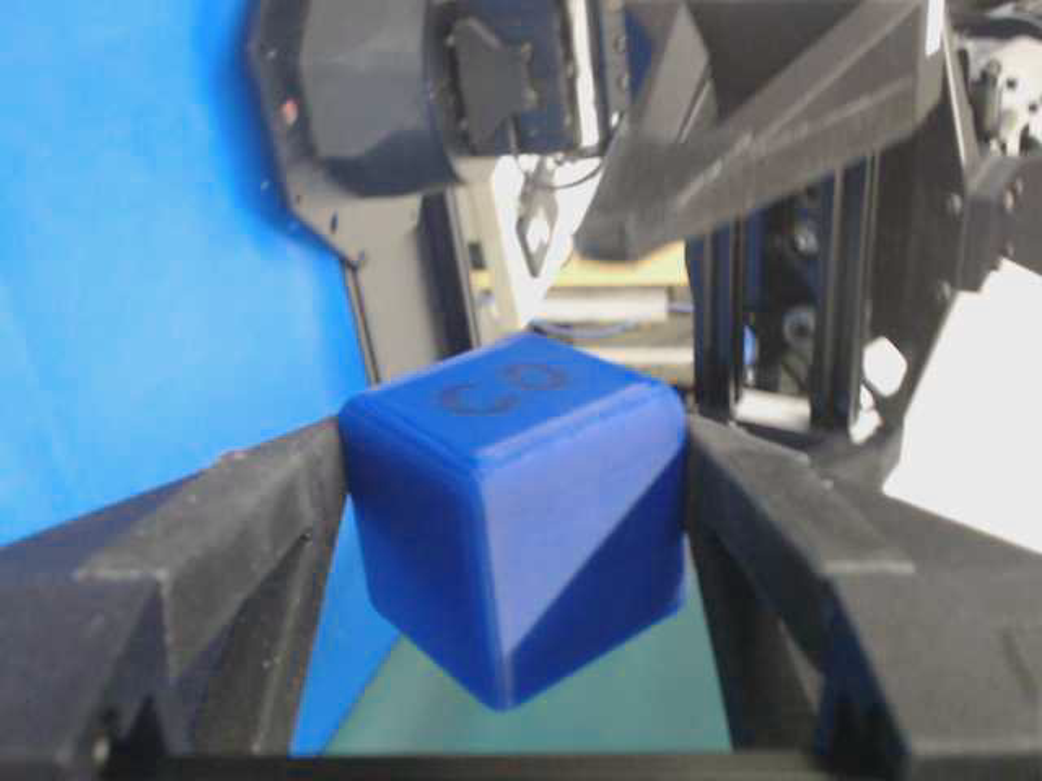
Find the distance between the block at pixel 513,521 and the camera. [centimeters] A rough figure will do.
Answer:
13 cm
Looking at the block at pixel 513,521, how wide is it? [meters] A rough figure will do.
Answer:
0.05 m
